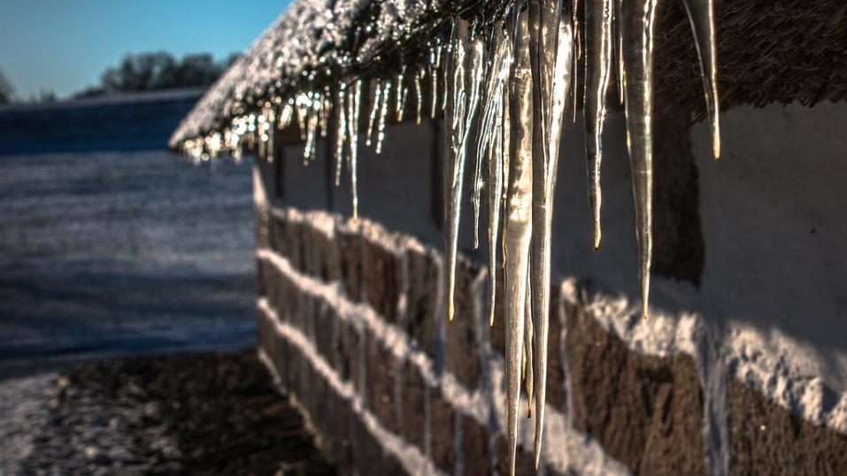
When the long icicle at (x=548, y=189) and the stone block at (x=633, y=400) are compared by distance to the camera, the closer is the long icicle.
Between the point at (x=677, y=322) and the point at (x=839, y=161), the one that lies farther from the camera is the point at (x=677, y=322).
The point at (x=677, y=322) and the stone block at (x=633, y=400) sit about 0.23 m from each other.
